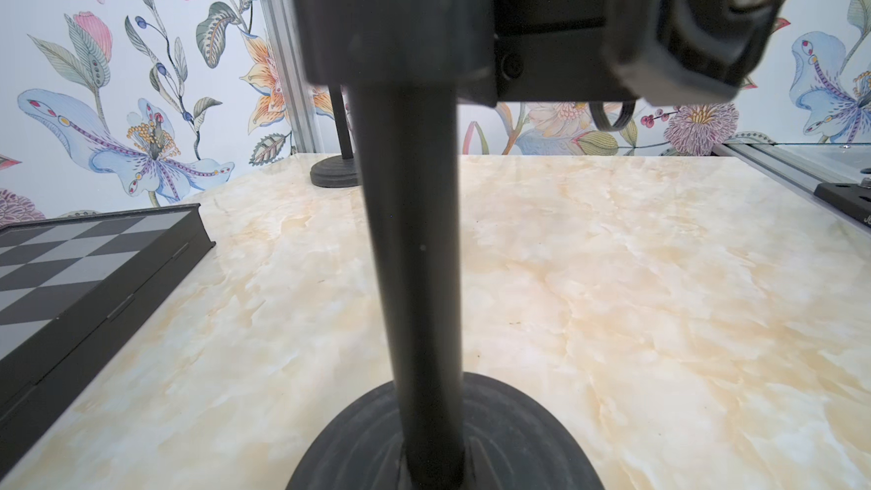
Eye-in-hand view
Checking the black stand pole at (335, 171) against the chessboard at (68, 281), the one nearer my gripper is the chessboard.
